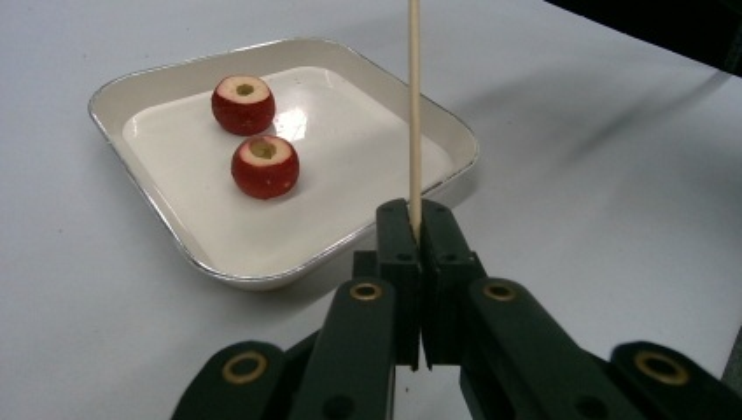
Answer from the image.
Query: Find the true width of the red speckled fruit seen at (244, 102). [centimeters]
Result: Approx. 2.9 cm
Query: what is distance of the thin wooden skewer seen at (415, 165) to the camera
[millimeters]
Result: Approx. 91 mm
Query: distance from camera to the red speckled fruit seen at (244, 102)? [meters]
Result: Approx. 0.184 m
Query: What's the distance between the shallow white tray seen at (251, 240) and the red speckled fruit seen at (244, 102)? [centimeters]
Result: Approx. 7.3 cm
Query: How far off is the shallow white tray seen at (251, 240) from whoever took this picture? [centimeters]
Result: Approx. 15.5 cm
